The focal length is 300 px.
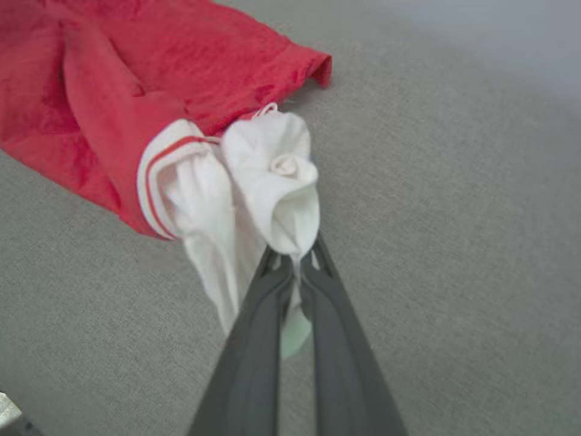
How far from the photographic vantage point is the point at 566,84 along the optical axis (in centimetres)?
41.4

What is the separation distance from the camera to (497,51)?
43.8 centimetres

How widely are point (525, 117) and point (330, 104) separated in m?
0.194

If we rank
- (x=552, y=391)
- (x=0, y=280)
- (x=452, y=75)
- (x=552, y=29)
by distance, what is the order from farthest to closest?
1. (x=552, y=29)
2. (x=452, y=75)
3. (x=0, y=280)
4. (x=552, y=391)

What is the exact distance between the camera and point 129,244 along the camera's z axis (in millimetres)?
230

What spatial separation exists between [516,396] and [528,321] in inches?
2.13

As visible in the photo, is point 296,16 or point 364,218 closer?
point 364,218

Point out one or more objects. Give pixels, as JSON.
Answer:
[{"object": "garment", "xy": [87, 78]}]

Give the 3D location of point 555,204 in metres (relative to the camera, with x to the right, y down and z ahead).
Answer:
(0.228, -0.011, 0.246)

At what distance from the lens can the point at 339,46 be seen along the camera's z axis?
0.294 meters

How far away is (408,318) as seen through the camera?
215 millimetres

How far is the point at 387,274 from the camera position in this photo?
0.223 meters

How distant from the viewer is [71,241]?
0.767 feet

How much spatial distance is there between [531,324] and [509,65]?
1.386ft

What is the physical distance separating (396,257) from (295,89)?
16.2 centimetres

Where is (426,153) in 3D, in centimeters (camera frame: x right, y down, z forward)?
(11.9, -5.6, 25.5)

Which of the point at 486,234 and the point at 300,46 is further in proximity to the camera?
the point at 300,46

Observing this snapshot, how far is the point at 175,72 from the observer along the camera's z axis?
0.875 feet
